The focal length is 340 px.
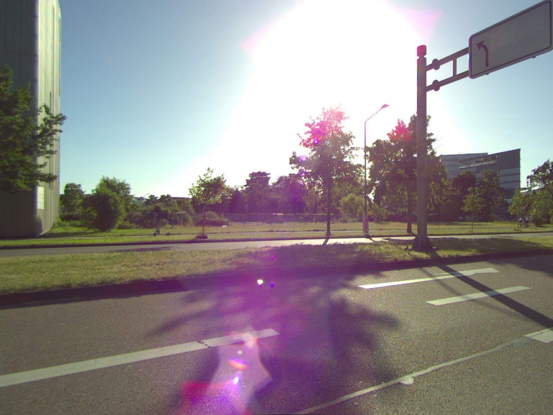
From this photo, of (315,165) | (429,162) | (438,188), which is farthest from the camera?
(438,188)

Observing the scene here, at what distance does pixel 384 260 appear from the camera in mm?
9172

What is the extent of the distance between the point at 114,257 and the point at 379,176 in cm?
2544

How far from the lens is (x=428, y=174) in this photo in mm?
28843

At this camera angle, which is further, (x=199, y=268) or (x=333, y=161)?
(x=333, y=161)

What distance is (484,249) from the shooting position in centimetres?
1167

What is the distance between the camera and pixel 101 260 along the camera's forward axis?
27.5 ft

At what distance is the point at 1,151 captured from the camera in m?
18.3

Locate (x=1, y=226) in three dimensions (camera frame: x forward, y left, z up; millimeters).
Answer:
(23223, 18069, -1220)

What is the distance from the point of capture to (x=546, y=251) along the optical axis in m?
12.8

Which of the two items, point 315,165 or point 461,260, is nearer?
point 461,260

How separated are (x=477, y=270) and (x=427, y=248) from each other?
283cm

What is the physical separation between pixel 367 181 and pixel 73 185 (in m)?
40.5

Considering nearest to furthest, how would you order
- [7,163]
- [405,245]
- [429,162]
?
[405,245] < [7,163] < [429,162]

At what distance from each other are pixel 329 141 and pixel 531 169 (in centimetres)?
3682

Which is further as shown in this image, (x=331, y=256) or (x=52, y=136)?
(x=52, y=136)

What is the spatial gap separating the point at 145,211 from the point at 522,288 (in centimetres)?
4653

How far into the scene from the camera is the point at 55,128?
18.4 m

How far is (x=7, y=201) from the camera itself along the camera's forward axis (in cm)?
2337

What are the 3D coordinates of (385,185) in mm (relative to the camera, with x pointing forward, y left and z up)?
(32431, -10582, 2079)

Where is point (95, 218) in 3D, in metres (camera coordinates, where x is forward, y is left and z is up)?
(29.99, 15.54, -0.91)

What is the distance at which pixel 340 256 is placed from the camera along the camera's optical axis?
906 cm

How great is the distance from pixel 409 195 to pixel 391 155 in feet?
15.7
